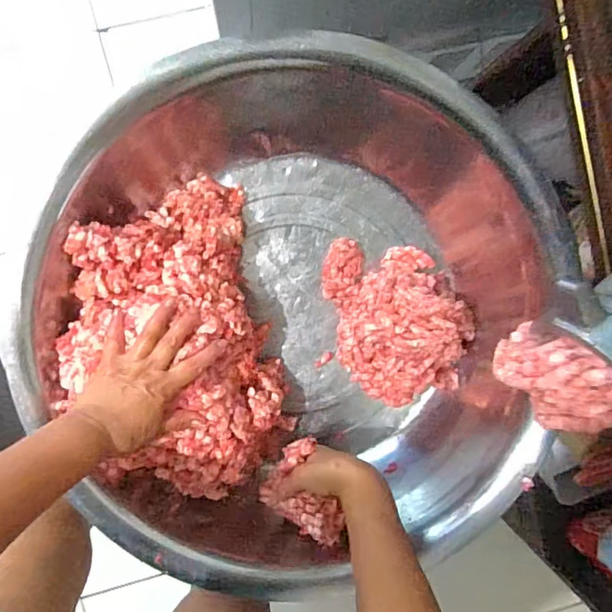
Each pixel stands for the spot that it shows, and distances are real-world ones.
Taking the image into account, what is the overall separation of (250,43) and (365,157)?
0.21m

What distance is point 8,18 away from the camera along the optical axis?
1.03 metres

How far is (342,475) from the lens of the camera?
1.671ft

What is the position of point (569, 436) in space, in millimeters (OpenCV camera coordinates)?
(363, 179, 668)

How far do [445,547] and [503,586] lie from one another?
1109 millimetres

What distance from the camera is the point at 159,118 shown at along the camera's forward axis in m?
0.63

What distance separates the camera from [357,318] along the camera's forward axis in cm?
59.5

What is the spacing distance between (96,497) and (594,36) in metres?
0.65

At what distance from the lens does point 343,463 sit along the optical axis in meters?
0.52

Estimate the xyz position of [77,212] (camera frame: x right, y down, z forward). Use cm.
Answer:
(-25.6, -10.5, 54.5)

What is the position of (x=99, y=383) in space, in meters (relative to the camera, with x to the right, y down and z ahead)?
(-0.206, 0.078, 0.484)

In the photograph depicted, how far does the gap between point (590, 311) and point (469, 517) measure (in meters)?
0.40

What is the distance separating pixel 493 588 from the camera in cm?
144.7

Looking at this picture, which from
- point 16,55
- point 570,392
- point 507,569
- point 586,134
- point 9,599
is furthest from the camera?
point 507,569

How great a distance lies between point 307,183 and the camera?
647 mm

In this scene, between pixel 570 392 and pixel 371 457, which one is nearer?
pixel 570 392

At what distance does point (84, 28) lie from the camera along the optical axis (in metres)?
1.02

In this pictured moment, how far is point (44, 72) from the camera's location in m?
1.02

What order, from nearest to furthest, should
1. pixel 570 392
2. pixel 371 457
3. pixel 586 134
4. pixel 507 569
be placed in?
pixel 570 392 < pixel 586 134 < pixel 371 457 < pixel 507 569

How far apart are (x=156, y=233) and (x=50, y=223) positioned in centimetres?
11.3

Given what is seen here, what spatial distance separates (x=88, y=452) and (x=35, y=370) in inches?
6.44

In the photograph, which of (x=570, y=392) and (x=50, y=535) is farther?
(x=50, y=535)

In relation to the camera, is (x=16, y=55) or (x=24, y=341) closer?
(x=24, y=341)
